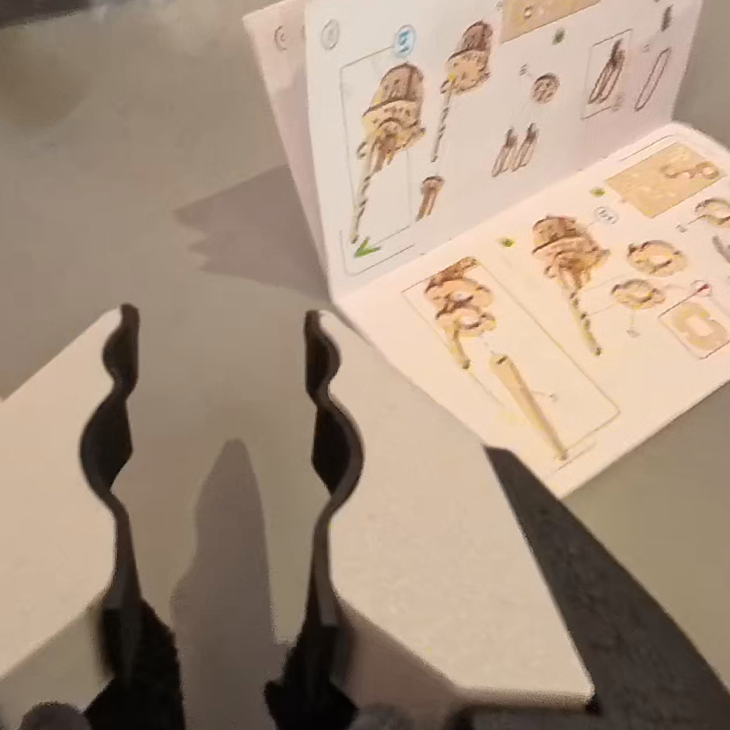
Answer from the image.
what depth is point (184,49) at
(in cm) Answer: 26.7
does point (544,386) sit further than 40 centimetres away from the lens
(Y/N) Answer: N
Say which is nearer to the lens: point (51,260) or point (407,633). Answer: point (407,633)
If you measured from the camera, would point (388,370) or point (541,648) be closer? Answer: point (541,648)
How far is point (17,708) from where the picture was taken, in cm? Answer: 5.7
